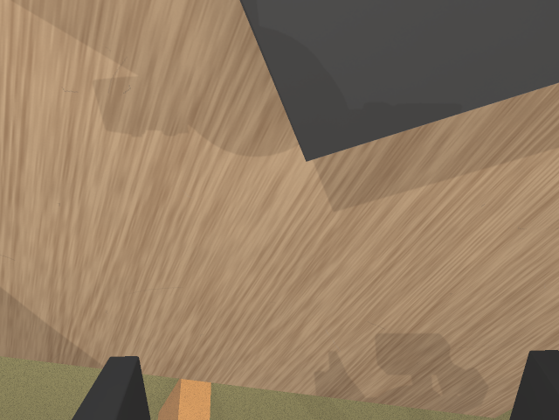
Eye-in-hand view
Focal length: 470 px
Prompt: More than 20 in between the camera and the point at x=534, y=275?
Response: No

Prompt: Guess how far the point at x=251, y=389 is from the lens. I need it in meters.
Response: 2.180 m

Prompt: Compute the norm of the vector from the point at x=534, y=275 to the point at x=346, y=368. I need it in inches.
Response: 7.0 in

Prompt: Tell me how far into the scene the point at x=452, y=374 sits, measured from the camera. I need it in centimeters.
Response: 44.5 cm

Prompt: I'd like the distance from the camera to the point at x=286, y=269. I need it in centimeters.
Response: 31.4 cm

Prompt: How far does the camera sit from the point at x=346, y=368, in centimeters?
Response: 42.3 cm

